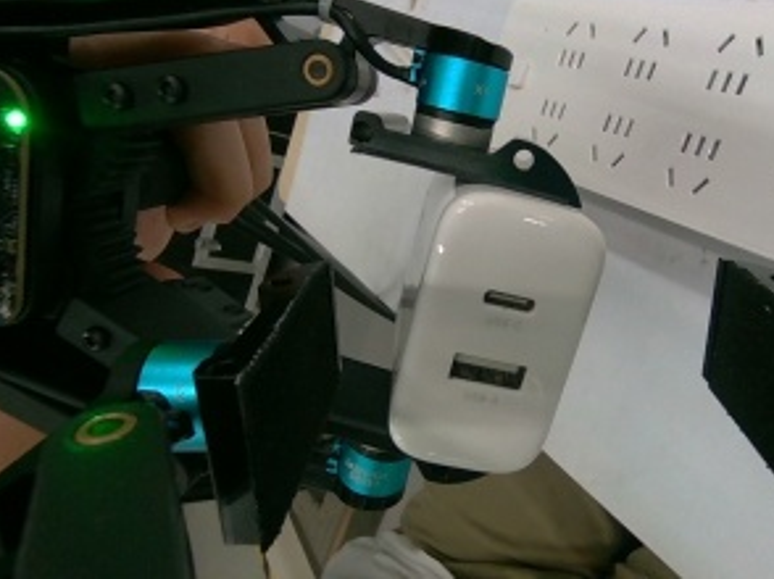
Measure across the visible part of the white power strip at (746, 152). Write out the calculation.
Actual size ≈ 9.0 cm
Endpoints: (741, 247), (755, 5)
Size in pixels = sqrt((755 - 741)^2 + (247 - 5)^2) = 242 px
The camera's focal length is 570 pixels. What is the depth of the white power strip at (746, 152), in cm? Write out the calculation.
Depth = focal length * actual size / size in pixels = 570 * 9.0 / 242 = 21.2 cm
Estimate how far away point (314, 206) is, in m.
0.540
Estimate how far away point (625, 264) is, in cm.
27.1
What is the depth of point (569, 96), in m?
0.274
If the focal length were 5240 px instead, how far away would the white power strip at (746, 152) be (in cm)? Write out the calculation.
Depth = focal length * actual size / size in pixels = 5240 * 9.0 / 242 = 194.9 cm
